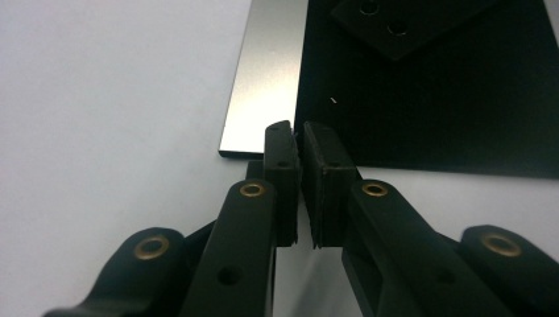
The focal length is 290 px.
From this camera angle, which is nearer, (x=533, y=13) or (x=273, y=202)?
(x=273, y=202)

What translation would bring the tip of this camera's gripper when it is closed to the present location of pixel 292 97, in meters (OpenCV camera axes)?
(0.001, -0.022, 0.018)

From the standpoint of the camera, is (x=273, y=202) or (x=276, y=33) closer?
(x=273, y=202)

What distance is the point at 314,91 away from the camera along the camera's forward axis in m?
0.125

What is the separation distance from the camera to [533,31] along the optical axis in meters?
0.126

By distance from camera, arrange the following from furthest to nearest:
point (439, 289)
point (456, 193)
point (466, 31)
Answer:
point (466, 31) > point (456, 193) > point (439, 289)

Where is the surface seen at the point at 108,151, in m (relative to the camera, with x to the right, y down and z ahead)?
(-0.076, -0.003, 0.126)

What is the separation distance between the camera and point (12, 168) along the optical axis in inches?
5.04

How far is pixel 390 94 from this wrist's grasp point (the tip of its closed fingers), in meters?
0.043

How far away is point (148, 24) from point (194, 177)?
0.098 meters

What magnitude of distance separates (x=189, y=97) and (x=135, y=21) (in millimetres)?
66

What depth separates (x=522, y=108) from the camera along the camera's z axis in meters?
0.112

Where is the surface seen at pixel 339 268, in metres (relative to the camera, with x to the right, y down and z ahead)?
(0.020, 0.037, 0.097)

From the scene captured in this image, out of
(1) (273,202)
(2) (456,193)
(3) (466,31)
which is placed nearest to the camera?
(1) (273,202)

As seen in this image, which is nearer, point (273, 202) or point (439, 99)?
point (273, 202)

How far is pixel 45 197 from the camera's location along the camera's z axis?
12.0 centimetres

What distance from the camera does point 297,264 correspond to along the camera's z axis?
9.9 cm

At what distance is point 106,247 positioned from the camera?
10.9 cm

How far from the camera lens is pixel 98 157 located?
0.410ft

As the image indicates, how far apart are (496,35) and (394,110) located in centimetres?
6.6

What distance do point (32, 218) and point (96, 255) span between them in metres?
0.036

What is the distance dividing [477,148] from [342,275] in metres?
0.070

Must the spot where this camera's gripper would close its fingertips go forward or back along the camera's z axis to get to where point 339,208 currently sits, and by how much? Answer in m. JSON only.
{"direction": "back", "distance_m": 0.028}

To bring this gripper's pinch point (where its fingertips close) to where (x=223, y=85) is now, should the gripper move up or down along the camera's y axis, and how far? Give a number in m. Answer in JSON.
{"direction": "up", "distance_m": 0.030}

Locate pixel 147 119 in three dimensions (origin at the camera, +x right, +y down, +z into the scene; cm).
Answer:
(-6.1, -1.8, 13.0)

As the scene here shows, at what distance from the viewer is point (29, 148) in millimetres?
131

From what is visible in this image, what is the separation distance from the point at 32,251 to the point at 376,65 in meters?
0.155
